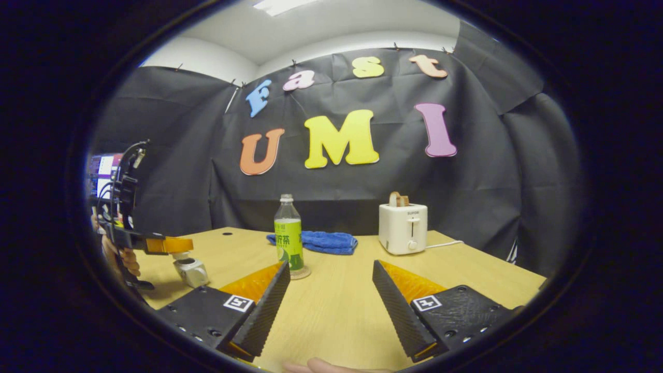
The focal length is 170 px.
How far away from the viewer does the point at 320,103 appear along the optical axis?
0.813m

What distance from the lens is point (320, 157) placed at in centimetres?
77.3

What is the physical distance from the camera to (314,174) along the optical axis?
772 mm

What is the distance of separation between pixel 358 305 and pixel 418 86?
104.5cm

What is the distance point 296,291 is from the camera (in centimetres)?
26.6

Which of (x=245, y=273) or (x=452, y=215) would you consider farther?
(x=452, y=215)

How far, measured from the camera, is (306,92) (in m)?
0.859

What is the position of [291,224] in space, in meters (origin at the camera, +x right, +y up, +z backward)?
(-0.084, -0.079, -0.332)

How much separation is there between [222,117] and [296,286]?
4.903 ft

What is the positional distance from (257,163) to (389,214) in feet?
2.593

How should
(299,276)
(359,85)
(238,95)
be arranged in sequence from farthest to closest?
(238,95) > (359,85) > (299,276)

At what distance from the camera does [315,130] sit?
2.622 feet

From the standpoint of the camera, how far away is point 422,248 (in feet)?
1.364

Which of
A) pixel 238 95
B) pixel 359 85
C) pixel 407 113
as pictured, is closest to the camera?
pixel 407 113

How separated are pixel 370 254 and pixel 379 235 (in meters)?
0.140

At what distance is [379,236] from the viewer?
584 millimetres

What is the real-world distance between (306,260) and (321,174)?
45.1 cm

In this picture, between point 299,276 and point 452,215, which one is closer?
point 299,276

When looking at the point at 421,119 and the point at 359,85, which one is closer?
the point at 421,119

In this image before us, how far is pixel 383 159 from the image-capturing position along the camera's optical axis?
0.676m

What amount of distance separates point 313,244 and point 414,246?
1.052ft

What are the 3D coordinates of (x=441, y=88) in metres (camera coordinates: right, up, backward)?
(0.581, 0.617, -0.575)

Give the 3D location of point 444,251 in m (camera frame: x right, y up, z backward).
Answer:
(0.340, -0.212, -0.393)
